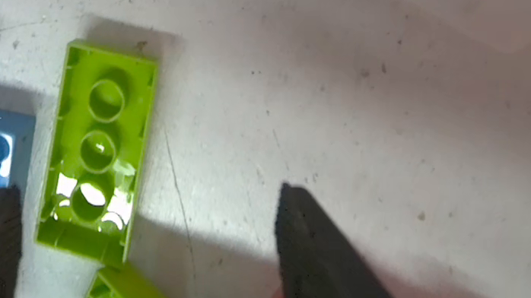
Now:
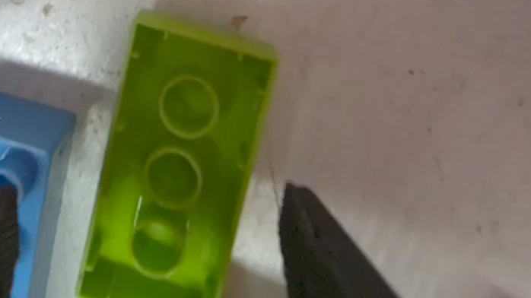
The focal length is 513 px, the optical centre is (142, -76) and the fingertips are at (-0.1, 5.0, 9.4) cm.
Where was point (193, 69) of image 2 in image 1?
[108, 75]
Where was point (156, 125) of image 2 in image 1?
[85, 114]
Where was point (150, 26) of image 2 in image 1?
[79, 48]
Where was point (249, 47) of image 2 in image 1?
[148, 61]
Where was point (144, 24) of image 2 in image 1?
[76, 46]
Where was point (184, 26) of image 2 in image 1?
[104, 49]
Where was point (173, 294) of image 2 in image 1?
[102, 237]
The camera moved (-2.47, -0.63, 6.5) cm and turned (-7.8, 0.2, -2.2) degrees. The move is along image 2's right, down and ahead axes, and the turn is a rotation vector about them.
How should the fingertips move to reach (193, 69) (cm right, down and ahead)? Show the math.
In image 1: (108, 75)
Lens distortion: small
With the camera's turn undone = (108, 75) rotated by (7.8, -0.2, 2.2) degrees = (103, 0)
Parallax in x = 103 - 193 = -90 px
Pixels from centre = 103 - 142 = -39 px
Depth = (focal length * move right - pixels from centre * move ahead) / parallax = (513 * (-2.47) - (-39) * 6.5) / (-90) = (-1267.11 - (-253.5)) / (-90) = -1013.61 / (-90) = 11.3 cm
Right of the camera: about 1.1 cm
Down from the camera: about 3.0 cm
Offset = (right, down, depth) - fingertips = (1.1, 3.0, 11.3) - (-0.1, 5.0, 9.4) = (1.2, -2.0, 1.9) cm
Between the fingers? no
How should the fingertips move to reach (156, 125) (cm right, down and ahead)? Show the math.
In image 1: (85, 114)
Lens distortion: small
With the camera's turn undone = (85, 114) rotated by (7.8, -0.2, 2.2) degrees = (80, 36)
Parallax in y = 36 - 125 = -89 px
Pixels from centre = 36 - (-76) = 112 px
Depth = (focal length * move down - pixels from centre * move ahead) / parallax = (513 * (-0.63) - 112 * 6.5) / (-89) = (-323.19 - 728) / (-89) = -1051.19 / (-89) = 11.8 cm
Right of the camera: about 0.3 cm
Down from the camera: about 4.3 cm
Offset = (right, down, depth) - fingertips = (0.3, 4.3, 11.8) - (-0.1, 5.0, 9.4) = (0.4, -0.7, 2.4) cm
Between the fingers? no
